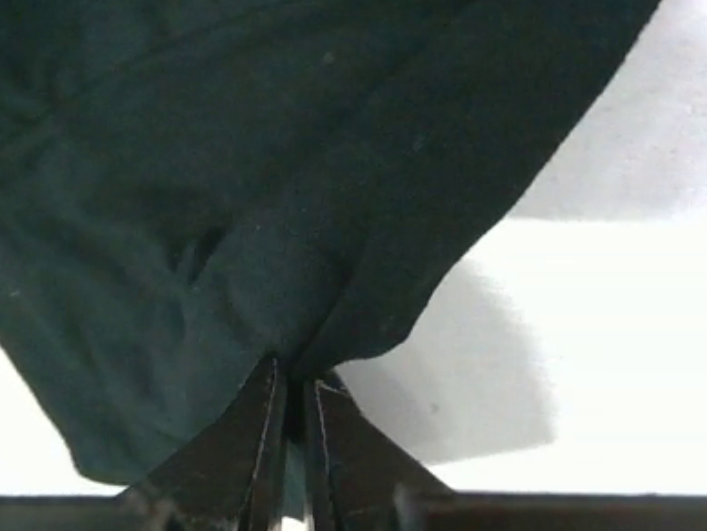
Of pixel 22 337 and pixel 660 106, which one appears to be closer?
pixel 660 106

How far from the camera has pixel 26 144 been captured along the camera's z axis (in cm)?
19.1

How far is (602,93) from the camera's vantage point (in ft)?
0.515

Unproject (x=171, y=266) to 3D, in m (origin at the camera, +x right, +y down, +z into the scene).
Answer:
(-0.052, 0.000, 0.201)

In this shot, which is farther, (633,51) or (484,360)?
(484,360)

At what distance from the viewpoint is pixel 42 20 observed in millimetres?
171

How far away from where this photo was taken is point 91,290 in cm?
21.3

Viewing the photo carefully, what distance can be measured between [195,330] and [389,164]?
0.077 metres

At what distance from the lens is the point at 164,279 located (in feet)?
0.671

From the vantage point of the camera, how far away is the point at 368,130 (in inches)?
6.53

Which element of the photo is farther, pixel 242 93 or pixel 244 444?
pixel 242 93

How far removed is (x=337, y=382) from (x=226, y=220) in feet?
0.265

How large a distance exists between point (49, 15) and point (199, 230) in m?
0.064

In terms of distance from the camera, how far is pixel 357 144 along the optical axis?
168 millimetres

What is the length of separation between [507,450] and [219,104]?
0.439 feet

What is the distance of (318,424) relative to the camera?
10.3 cm

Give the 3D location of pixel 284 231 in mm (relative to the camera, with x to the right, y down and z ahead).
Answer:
(-17, -8, 177)

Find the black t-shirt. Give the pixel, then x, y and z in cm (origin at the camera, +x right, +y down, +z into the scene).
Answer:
(186, 68), at (-4.0, -4.7, 16.9)
